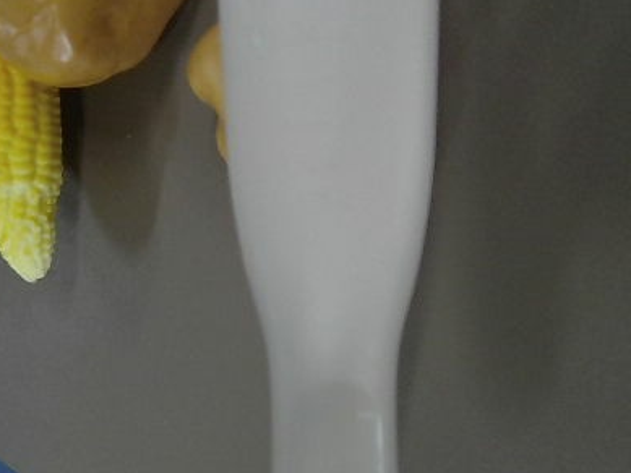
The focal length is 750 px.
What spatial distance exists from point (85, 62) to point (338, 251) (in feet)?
0.418

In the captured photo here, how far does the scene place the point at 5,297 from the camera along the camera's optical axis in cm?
31.9

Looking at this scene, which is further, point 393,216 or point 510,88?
point 510,88

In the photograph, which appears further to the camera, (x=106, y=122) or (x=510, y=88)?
(x=106, y=122)

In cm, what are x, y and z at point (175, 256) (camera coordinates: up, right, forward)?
(-0.7, -5.0, 26.4)

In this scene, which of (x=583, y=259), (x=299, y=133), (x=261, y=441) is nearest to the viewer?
(x=299, y=133)

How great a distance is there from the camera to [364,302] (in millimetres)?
125

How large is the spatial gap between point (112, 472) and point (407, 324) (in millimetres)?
155

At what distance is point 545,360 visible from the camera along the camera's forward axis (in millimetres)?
203

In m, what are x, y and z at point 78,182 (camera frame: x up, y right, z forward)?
(0.021, -0.090, 0.283)

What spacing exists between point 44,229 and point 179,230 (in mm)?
49

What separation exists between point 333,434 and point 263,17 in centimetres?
7.0

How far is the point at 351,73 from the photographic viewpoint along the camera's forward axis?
12.2 centimetres

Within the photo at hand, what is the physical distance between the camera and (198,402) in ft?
0.889

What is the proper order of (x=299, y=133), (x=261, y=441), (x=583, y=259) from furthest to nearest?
(x=261, y=441), (x=583, y=259), (x=299, y=133)

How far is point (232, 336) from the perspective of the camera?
257 millimetres

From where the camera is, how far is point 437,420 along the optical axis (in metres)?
0.223

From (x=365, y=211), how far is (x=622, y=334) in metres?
0.101

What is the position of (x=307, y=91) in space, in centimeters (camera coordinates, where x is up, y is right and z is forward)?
(2.3, -0.1, 12.2)

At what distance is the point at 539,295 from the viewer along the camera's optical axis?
0.660 feet

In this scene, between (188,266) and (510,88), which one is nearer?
(510,88)

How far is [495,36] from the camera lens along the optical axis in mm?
196
